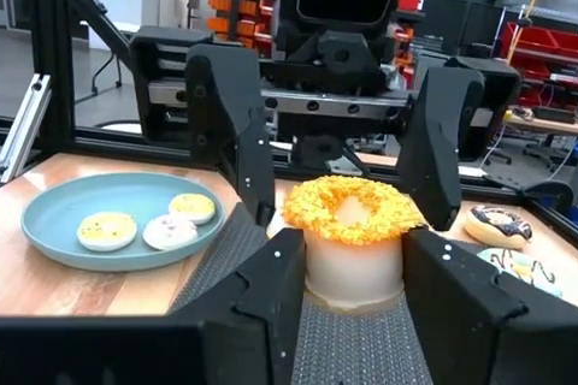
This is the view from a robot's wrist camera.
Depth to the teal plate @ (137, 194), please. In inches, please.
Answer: 17.8 inches
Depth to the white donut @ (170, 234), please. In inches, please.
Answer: 14.2 inches
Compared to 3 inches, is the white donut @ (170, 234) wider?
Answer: no
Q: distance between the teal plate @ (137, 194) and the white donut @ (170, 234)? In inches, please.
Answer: 4.8 inches
